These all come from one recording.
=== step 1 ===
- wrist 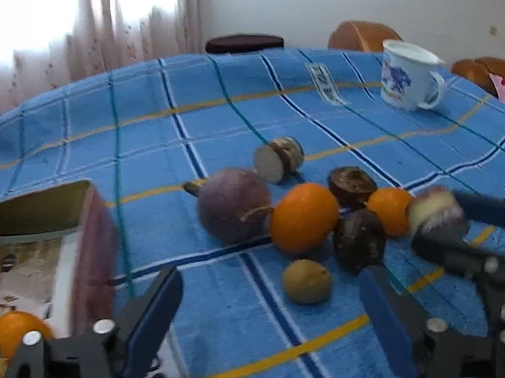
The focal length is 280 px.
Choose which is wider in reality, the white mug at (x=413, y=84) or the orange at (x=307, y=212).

The white mug.

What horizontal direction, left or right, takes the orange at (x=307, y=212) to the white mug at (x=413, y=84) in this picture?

Right.

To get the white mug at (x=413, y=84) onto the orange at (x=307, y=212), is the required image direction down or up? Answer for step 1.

Down.

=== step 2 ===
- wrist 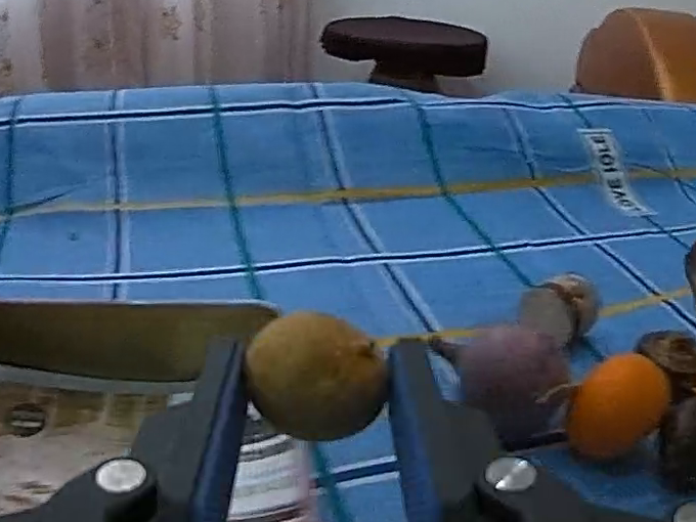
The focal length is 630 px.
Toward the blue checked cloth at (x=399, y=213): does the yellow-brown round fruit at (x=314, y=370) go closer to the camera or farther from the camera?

Farther.

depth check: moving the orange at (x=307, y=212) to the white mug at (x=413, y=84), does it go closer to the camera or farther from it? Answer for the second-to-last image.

Farther.

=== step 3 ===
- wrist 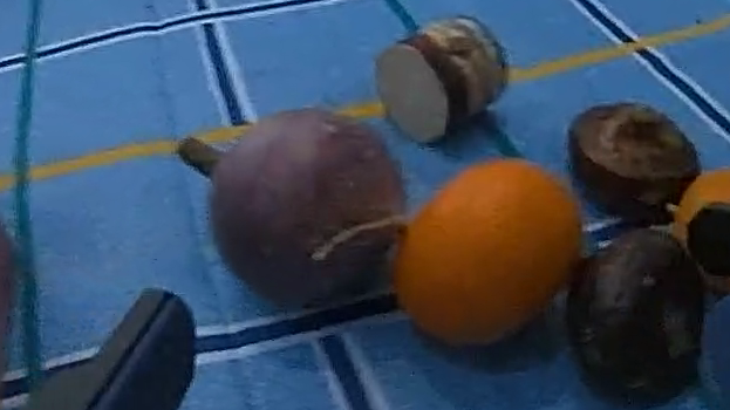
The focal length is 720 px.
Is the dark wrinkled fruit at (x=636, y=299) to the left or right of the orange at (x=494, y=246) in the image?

Right.

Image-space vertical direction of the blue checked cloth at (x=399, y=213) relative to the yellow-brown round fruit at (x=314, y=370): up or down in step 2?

Up.

